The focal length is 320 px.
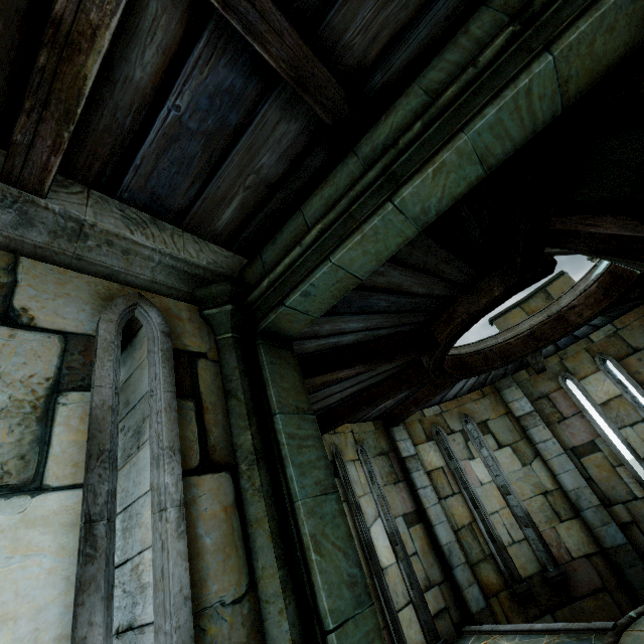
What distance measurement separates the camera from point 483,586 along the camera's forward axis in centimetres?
664

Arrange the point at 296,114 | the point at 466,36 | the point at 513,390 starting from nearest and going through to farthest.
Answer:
the point at 466,36, the point at 296,114, the point at 513,390

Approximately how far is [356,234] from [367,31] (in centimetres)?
113

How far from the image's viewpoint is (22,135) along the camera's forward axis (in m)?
1.51

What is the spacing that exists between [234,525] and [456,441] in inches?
320

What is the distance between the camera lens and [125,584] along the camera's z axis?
4.66ft

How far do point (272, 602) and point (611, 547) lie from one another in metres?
8.98

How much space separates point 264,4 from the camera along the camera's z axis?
57.4 inches

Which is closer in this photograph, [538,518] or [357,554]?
[357,554]

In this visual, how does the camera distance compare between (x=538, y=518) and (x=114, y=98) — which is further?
(x=538, y=518)

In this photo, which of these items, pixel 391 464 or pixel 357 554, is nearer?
pixel 357 554

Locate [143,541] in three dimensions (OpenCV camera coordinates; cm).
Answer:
(-78, 96, 140)

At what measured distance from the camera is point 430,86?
1788 mm

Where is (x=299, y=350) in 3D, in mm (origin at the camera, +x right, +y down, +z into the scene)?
(-286, 362, 4062)

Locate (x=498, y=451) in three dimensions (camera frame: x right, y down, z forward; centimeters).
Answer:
(452, 331, 823)

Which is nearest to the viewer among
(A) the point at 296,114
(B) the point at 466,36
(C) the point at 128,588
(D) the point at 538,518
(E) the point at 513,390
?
(C) the point at 128,588

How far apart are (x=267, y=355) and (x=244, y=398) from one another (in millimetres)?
447

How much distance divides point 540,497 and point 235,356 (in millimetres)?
8793

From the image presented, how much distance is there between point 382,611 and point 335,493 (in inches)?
189

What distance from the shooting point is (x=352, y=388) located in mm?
5785

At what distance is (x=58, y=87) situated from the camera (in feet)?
4.64

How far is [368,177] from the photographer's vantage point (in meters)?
1.87

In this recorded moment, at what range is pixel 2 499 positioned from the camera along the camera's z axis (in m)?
1.12
